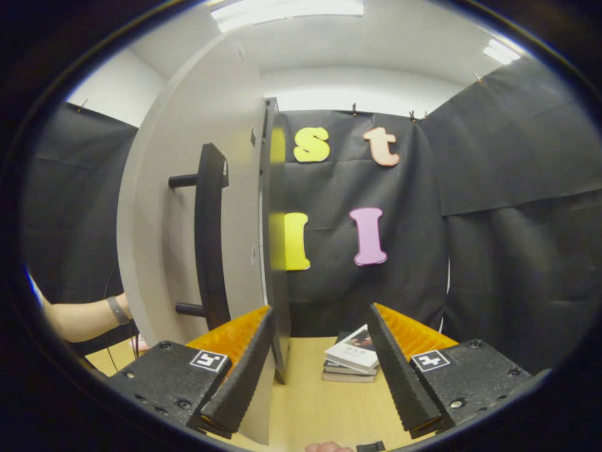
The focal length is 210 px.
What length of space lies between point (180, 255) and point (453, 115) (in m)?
1.129

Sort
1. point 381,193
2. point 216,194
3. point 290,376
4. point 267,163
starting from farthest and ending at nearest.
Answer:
point 381,193 → point 290,376 → point 267,163 → point 216,194

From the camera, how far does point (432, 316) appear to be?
812 millimetres

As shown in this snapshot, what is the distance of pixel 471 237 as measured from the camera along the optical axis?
66.0 centimetres

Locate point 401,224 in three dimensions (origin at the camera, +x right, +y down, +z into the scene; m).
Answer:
(0.476, -0.010, 0.872)

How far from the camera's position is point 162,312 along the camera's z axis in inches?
3.50

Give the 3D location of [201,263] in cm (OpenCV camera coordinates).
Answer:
(-5.3, 2.2, 9.6)

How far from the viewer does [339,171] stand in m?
0.962

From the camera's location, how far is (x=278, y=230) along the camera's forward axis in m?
0.566

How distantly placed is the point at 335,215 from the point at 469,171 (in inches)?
26.91

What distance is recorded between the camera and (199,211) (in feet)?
0.321

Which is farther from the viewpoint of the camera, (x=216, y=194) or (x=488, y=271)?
(x=488, y=271)

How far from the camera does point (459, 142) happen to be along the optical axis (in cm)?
63.5

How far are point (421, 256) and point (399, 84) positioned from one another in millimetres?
1152

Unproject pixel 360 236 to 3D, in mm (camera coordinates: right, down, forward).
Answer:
(274, 54, 893)

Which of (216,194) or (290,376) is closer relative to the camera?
(216,194)

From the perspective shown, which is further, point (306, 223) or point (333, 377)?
point (306, 223)

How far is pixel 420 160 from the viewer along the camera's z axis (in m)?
0.871

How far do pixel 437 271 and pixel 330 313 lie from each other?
59.4 cm

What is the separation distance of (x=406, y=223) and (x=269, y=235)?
71.3cm

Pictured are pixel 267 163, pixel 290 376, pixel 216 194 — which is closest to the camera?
pixel 216 194

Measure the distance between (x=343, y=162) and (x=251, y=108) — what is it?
71.7 centimetres

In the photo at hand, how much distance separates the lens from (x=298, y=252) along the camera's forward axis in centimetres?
94.3
